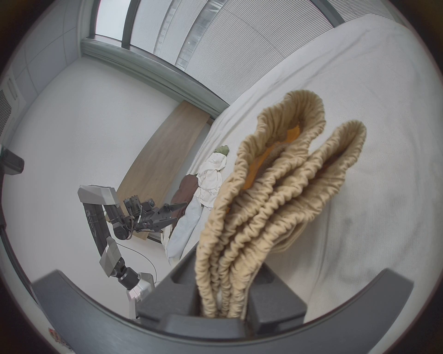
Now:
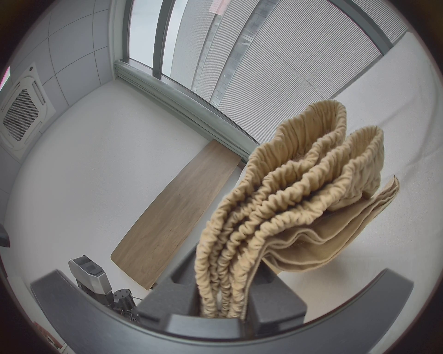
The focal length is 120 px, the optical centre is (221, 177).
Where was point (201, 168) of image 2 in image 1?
[176, 125]
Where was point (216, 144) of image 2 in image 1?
[187, 104]
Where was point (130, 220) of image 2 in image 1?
[118, 179]
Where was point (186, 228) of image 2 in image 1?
[169, 176]
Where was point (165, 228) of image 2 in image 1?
[151, 178]
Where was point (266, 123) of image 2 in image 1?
[229, 82]
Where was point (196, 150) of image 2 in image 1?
[169, 110]
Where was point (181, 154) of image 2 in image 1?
[155, 115]
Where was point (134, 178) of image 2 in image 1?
[115, 142]
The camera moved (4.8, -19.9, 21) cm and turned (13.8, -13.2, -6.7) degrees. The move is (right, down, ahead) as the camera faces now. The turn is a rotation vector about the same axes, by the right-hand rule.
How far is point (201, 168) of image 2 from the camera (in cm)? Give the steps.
Same point in image 1: (176, 125)
Lens distortion: too large to triangulate
Estimated depth ≈ 111.9 cm
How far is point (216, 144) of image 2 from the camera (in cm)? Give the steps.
Same point in image 1: (187, 104)
Lens distortion: too large to triangulate
Estimated depth ≈ 127.6 cm
